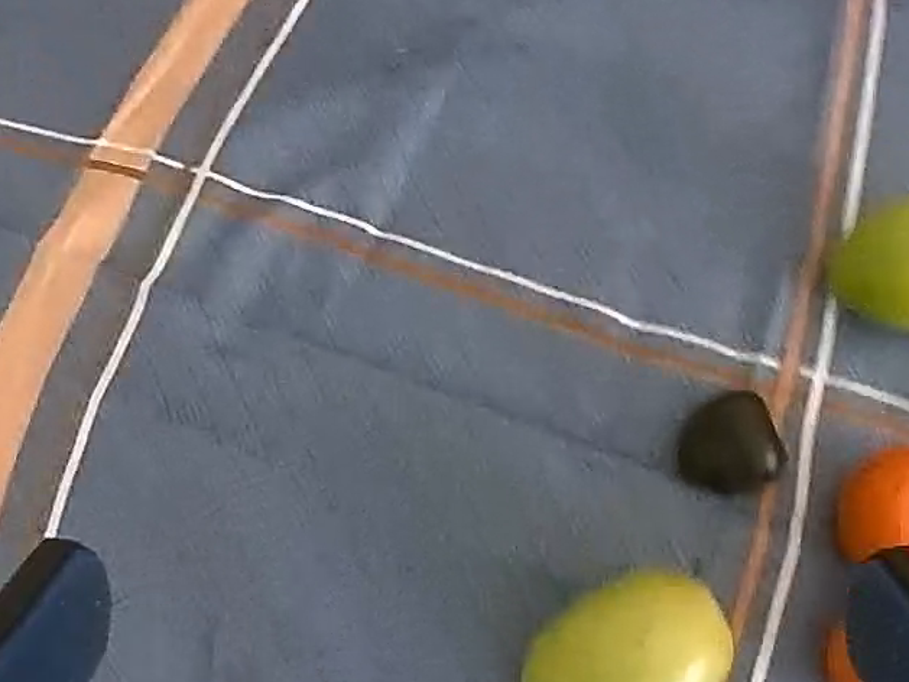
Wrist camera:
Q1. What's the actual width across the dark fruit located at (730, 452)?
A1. 2.7 cm

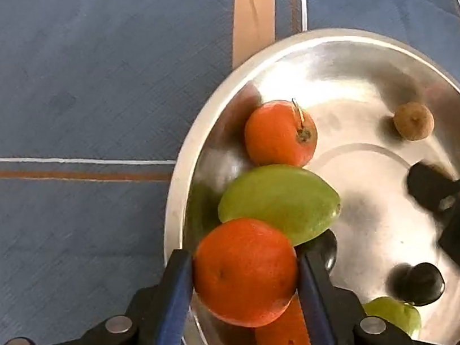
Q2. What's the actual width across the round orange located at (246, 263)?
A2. 3.6 cm

